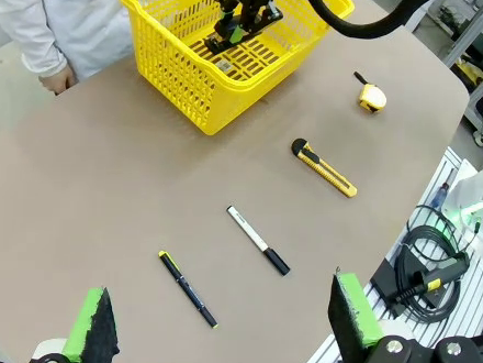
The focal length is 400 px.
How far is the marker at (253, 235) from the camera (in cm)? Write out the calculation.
True span ≈ 13.7 cm
Opposite edges: (228, 207), (287, 273)
Apparent span = √((287 − 228)² + (273 − 207)²) = 89 px
Distance from the camera = focal length × true span / apparent span = 400 × 13.7 / 89 = 61.6 cm
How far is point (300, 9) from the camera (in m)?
0.708
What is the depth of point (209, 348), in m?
0.519
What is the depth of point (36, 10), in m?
0.741
